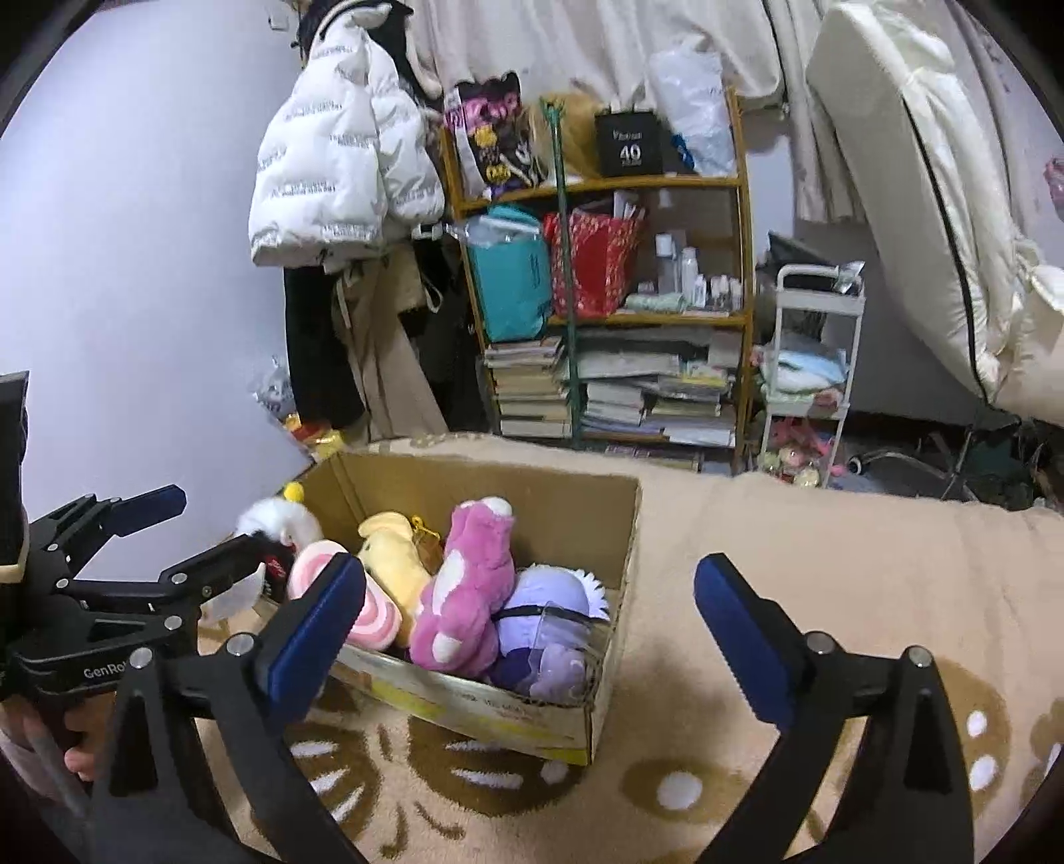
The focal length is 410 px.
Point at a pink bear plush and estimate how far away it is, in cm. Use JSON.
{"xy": [452, 637], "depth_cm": 19.3}
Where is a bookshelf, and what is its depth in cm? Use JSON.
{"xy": [737, 187], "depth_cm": 67.2}
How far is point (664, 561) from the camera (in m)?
0.318
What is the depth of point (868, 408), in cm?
101.6
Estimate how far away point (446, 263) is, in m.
1.131
